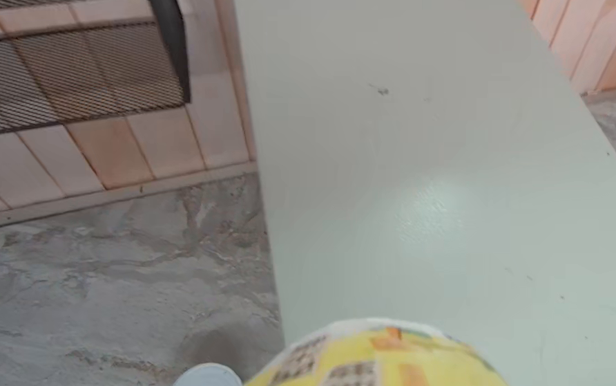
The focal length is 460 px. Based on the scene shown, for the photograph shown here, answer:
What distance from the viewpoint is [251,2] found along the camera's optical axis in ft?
1.100

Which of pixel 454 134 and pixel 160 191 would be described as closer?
pixel 454 134

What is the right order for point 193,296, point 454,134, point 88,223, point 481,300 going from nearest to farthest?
1. point 481,300
2. point 454,134
3. point 193,296
4. point 88,223

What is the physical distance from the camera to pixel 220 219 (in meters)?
0.659

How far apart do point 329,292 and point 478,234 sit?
8.2 centimetres

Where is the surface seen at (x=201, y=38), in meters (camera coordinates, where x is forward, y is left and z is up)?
(0.560, 0.119, 0.168)

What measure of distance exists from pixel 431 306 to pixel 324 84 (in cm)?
14.5

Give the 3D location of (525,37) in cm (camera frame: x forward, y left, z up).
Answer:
(30.6, -15.5, 10.3)

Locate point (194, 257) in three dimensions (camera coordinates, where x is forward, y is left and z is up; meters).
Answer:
(0.632, 0.139, -0.076)

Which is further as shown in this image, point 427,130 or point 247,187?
point 247,187

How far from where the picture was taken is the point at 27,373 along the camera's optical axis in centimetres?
57.7

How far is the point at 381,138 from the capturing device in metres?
0.268

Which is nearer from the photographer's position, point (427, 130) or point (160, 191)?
point (427, 130)

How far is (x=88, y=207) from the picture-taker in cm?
68.7

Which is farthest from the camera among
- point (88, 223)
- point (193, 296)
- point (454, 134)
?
point (88, 223)

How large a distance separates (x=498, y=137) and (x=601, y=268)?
89 millimetres

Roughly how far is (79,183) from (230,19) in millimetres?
320

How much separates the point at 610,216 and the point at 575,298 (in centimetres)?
5.5

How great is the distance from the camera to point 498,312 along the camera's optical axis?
0.696 feet

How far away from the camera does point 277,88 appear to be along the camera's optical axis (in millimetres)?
292

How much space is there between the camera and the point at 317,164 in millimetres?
262

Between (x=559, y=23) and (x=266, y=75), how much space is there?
21.63 inches

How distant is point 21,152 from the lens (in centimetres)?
64.2
